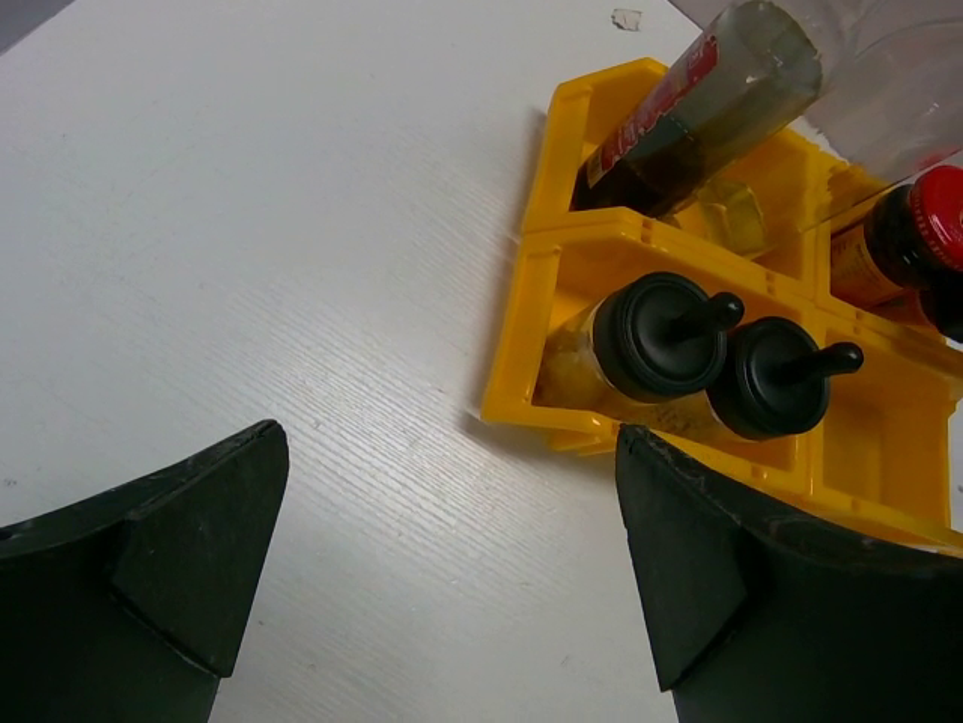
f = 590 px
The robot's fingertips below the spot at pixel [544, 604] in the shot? No.
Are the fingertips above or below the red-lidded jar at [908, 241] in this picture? Below.
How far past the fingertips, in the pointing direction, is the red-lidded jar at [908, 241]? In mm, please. 191 millimeters.
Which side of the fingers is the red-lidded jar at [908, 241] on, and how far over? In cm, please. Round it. 26 centimeters right.
